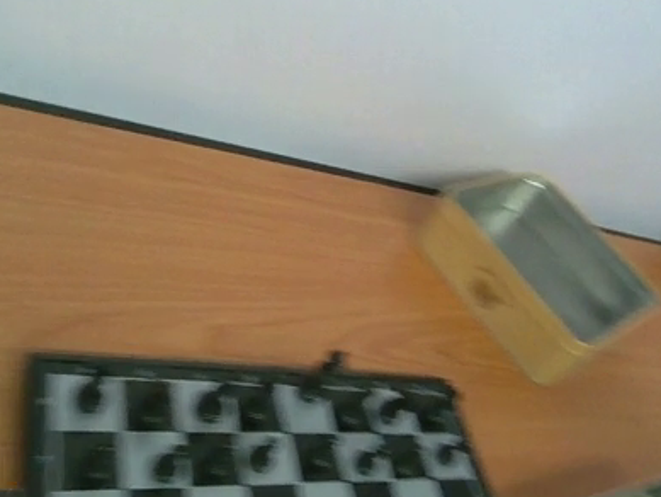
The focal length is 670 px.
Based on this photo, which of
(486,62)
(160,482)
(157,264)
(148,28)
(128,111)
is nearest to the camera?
(160,482)

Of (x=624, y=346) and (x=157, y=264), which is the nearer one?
(x=157, y=264)

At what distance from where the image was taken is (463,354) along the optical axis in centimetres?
53.0

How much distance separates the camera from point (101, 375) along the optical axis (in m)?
0.345

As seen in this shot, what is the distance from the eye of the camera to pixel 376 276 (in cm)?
54.9

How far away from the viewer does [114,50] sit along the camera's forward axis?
516mm

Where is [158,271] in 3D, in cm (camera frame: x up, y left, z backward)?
(-1.6, 11.4, -44.3)

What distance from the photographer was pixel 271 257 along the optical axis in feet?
1.656

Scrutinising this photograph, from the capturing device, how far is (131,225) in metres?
0.462

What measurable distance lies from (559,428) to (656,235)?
1.611 ft

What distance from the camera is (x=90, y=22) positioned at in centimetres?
49.6

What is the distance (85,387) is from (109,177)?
7.67 inches

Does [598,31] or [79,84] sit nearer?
[79,84]

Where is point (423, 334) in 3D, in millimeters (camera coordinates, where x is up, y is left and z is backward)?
(-69, -74, -526)

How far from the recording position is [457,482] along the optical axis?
413 millimetres

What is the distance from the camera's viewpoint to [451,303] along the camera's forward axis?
1.869 ft

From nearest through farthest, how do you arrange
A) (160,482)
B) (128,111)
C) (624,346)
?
(160,482) < (128,111) < (624,346)

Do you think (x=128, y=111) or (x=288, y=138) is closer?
(x=128, y=111)

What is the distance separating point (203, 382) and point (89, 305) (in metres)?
0.086

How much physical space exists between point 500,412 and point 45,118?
0.406 m

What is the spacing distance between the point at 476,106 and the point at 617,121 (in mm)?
180

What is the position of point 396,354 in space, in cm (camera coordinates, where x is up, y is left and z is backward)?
(-8.0, -5.0, -49.4)

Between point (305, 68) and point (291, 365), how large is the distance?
262 millimetres
